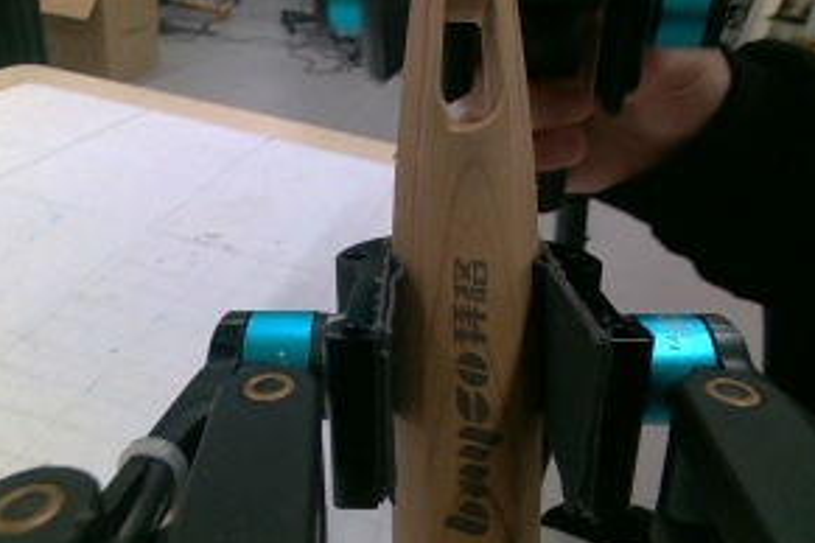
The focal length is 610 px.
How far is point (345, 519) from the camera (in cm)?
23.6
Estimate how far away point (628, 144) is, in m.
0.26
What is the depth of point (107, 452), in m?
0.24
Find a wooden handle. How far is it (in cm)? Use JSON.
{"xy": [469, 292], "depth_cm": 8.2}
